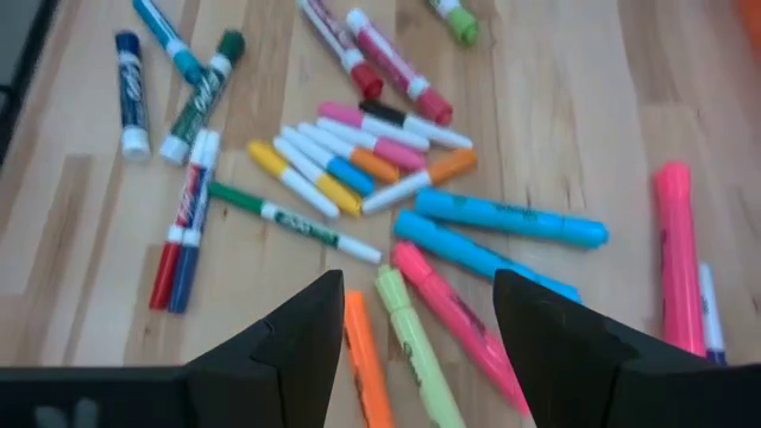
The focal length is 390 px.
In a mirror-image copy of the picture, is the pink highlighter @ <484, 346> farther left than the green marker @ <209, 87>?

yes

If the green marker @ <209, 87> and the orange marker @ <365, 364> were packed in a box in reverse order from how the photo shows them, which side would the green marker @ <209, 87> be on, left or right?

right

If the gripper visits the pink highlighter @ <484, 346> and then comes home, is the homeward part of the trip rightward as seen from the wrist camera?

no

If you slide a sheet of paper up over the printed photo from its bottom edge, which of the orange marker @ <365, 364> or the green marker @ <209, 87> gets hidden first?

the orange marker

